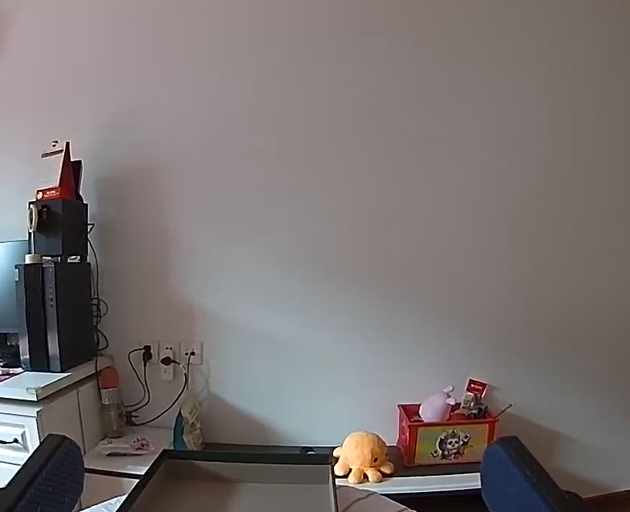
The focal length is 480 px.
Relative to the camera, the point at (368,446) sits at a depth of 1397 millimetres.
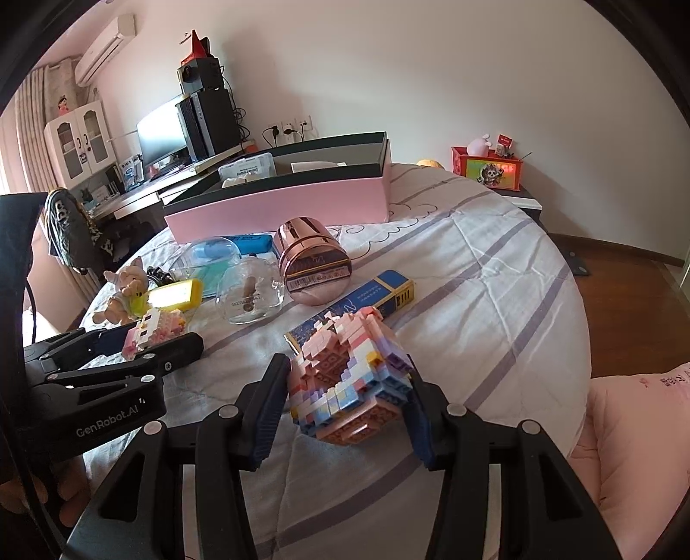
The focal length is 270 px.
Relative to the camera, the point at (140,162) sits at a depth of 1465 millimetres.
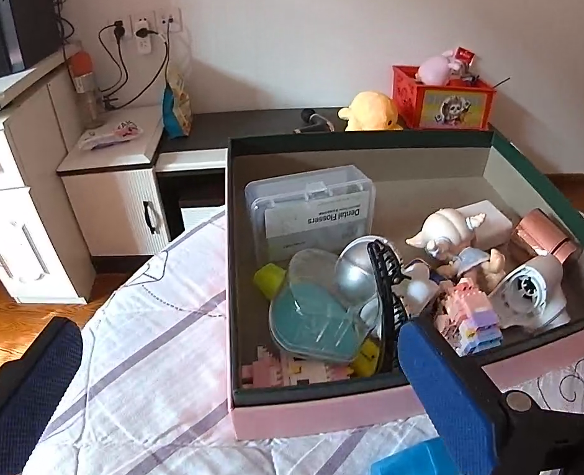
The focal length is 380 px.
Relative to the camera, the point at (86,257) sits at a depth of 1133 millimetres.
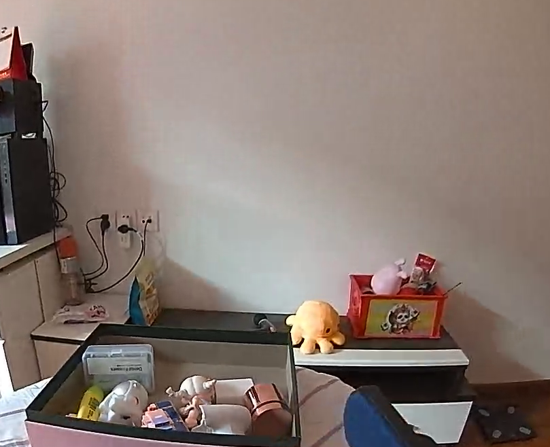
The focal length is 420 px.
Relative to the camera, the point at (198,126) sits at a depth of 1487 millimetres.
